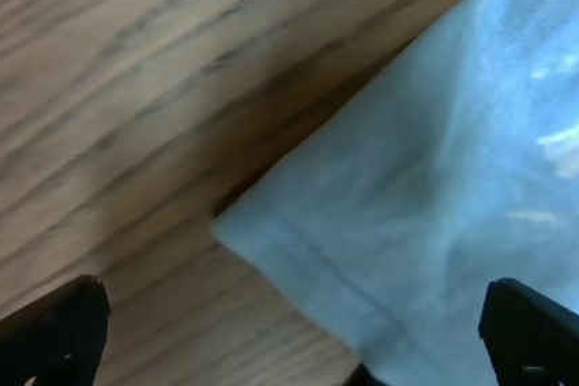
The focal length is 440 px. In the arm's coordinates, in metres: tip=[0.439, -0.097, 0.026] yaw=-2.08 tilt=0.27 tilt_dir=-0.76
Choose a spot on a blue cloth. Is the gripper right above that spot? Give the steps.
Blue cloth: pixel (523, 160)
Spot straight below the gripper: (287, 245)
Gap right in the image: about 0.064 m
Gap up in the image: about 0.025 m
Image right, in the arm's axes = (cos(yaw), sin(yaw)) = (cos(-2.08), sin(-2.08)) = (-0.487, -0.873)
Image up, in the arm's axes = (-sin(yaw), cos(yaw)) = (0.873, -0.487)
Move = gap right * image right + gap up * image up = 0.064 * (-0.487, -0.873) + 0.025 * (0.873, -0.487) = (-0.009, -0.068) m
New position = tip + move = (0.439, -0.097) + (-0.009, -0.068) = (0.430, -0.165) m
Length of the move = sqrt((-0.009)^2 + (-0.068)^2) = 0.069 m
Lined up (within 0.02 m)? 0.069 >= 0.02, so no
